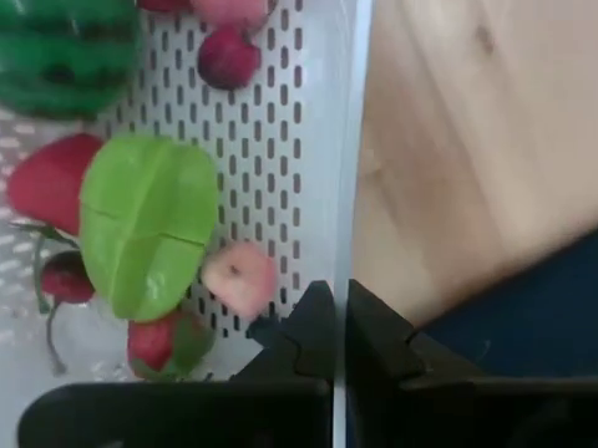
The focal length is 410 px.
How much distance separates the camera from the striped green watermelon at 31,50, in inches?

~5.0 in

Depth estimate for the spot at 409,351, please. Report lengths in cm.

~6.7 cm

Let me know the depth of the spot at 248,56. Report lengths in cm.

~16.2 cm

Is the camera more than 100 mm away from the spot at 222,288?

yes

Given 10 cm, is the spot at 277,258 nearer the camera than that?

no

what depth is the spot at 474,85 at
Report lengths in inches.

~6.6 in

